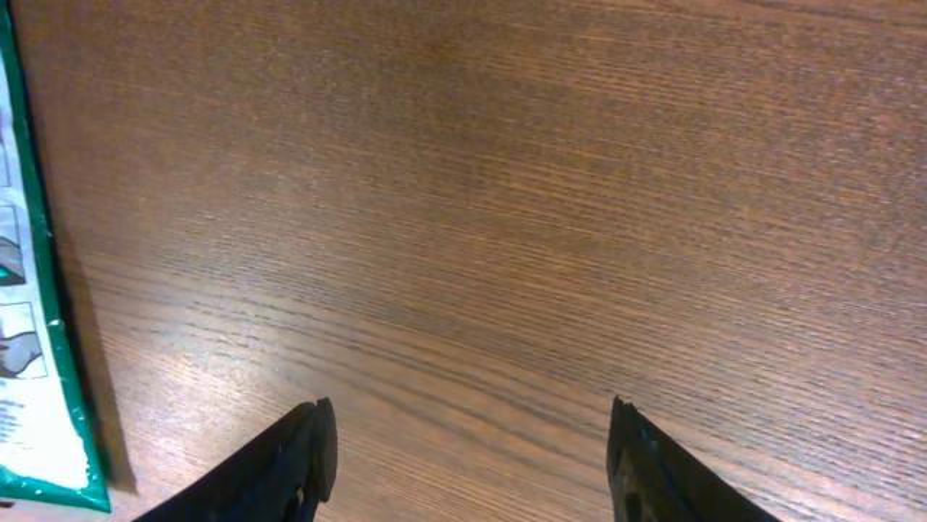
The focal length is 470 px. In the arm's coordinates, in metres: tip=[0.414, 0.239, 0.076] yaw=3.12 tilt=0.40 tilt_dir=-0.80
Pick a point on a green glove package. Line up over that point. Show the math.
Green glove package: pixel (49, 464)
Going straight down, the gripper lands at: (525, 322)
Error right in the image ≈ -0.249 m
Error up in the image ≈ -0.098 m
Image right, in the arm's axes = (cos(yaw), sin(yaw)) = (cos(3.12), sin(3.12)) = (-1.000, 0.022)
Image up, in the arm's axes = (-sin(yaw), cos(yaw)) = (-0.022, -1.000)
Move = error right * image right + error up * image up = -0.249 * (-1.000, 0.022) + (-0.098) * (-0.022, -1.000) = (0.251, 0.093) m
New position = tip + move = (0.414, 0.239) + (0.251, 0.093) = (0.665, 0.332) m
Length of the move = sqrt(0.251^2 + 0.093^2) = 0.268 m
Lined up to begin with (within 0.02 m)? 0.268 >= 0.02, so no
